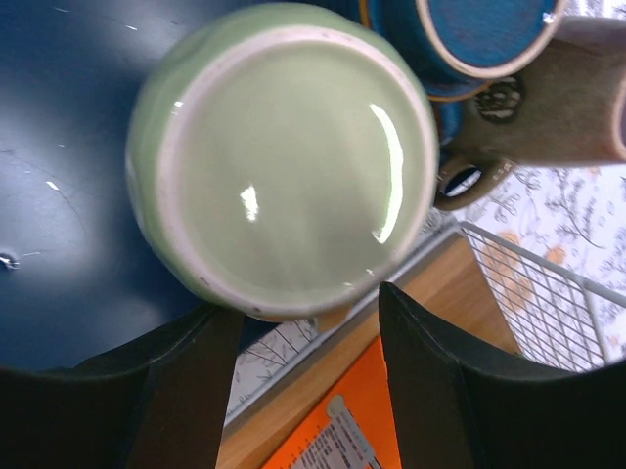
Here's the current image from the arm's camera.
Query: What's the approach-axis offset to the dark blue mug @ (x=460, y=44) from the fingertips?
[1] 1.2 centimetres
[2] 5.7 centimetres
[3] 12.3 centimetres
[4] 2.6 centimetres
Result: [4]
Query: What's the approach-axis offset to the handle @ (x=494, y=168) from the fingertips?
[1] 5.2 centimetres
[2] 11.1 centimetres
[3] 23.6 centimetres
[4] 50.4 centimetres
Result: [1]
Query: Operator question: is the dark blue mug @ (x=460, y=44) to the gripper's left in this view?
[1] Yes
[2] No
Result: [2]
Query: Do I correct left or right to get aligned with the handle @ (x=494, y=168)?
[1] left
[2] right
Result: [2]
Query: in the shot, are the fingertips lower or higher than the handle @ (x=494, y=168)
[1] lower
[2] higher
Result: [1]
